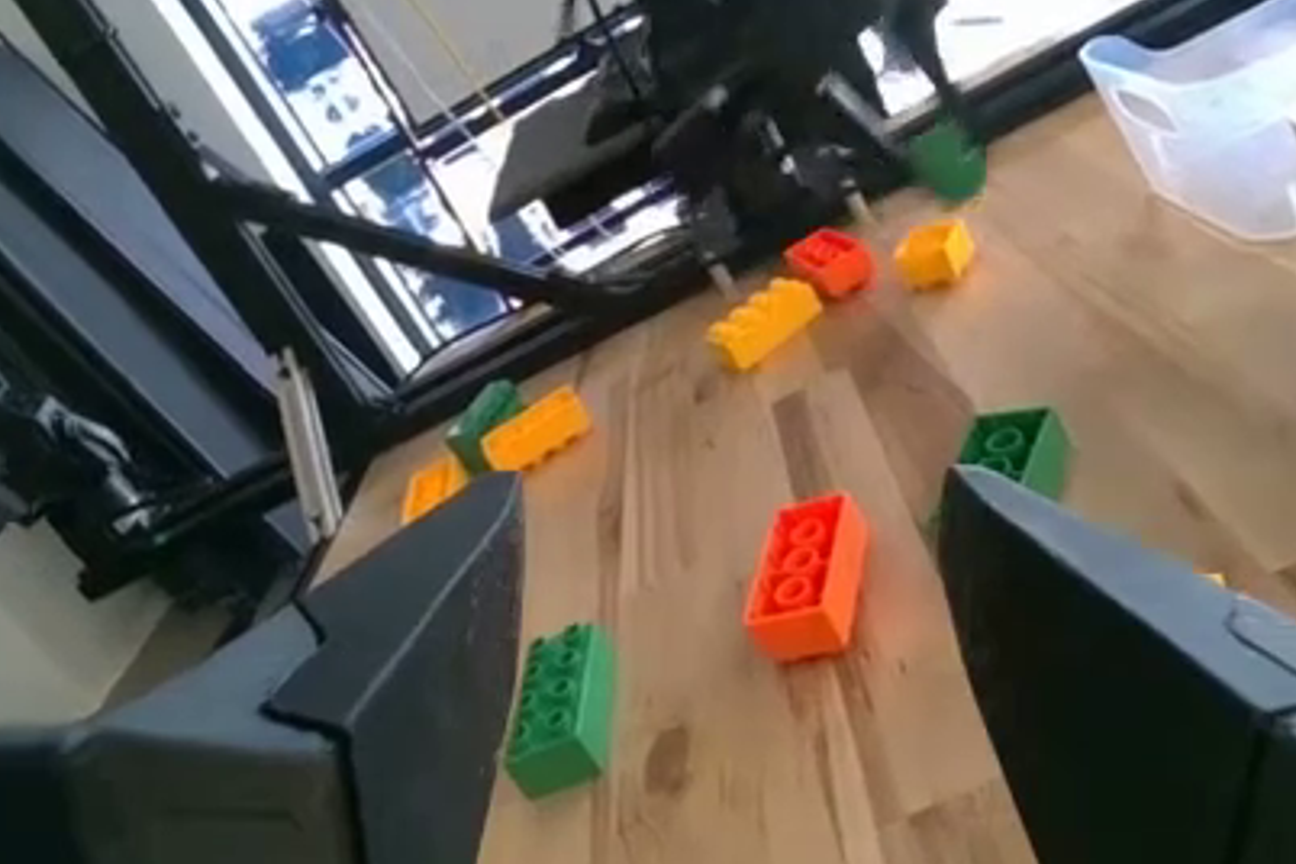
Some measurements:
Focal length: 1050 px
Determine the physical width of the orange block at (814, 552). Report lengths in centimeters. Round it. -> 4 cm
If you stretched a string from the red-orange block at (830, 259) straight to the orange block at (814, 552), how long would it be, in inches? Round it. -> 11 in
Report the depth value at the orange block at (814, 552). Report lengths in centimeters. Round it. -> 39 cm
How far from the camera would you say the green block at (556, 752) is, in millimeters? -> 371 mm
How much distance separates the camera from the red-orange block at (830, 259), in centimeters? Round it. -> 62 cm
